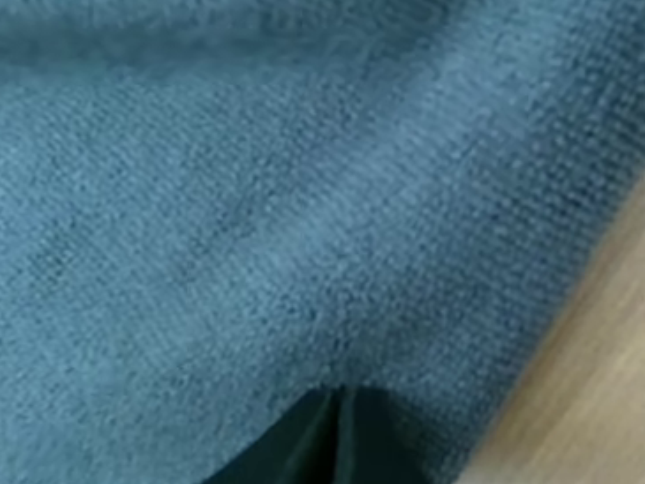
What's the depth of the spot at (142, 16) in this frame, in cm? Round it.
I'd estimate 13 cm.
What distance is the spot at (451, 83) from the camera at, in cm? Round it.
I'd estimate 11 cm.
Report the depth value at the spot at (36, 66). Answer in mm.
Looks like 147 mm.
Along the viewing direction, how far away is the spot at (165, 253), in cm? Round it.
Estimated at 14 cm.
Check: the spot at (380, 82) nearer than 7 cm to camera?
No
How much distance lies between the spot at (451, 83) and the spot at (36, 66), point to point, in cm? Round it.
About 9 cm.
